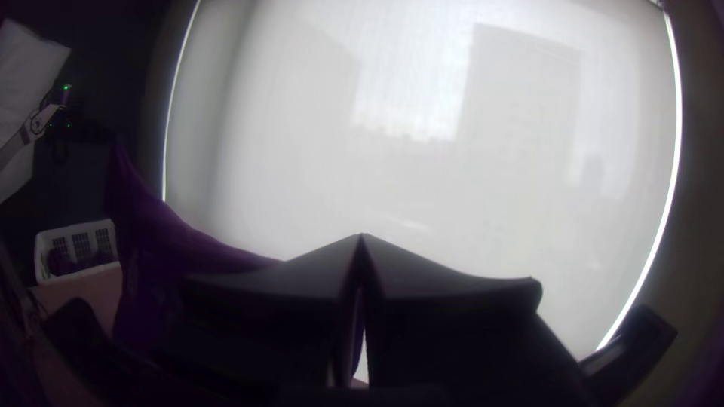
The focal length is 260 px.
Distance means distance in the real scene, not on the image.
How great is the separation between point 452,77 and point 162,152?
133.8 centimetres

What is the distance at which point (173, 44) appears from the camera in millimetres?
1015

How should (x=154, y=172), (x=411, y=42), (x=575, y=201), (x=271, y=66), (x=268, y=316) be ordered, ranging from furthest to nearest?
(x=154, y=172)
(x=271, y=66)
(x=411, y=42)
(x=575, y=201)
(x=268, y=316)

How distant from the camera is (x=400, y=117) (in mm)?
559

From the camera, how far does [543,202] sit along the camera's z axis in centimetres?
44.5

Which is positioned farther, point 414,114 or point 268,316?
point 414,114

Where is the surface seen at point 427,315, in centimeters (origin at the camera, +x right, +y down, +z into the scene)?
(1.1, 2.4, 3.7)

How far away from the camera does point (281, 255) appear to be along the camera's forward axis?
0.72 meters

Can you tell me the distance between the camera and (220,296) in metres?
0.04

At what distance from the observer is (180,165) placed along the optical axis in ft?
3.09

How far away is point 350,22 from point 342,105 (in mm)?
229

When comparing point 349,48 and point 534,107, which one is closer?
point 534,107

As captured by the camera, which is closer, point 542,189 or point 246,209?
point 542,189

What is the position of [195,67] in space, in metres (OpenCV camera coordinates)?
(-0.726, -0.458, 0.887)

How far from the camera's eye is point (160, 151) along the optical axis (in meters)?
1.06

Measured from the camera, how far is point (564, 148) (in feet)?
1.37

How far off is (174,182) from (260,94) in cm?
68.3

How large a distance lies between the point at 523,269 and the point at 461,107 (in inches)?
15.16

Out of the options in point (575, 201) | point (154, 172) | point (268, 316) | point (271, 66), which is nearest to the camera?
point (268, 316)

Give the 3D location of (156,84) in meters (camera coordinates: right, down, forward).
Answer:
(-1.217, -0.520, 1.102)

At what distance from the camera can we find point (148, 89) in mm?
1175

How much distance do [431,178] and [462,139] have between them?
0.11 metres

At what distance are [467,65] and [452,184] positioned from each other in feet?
0.85
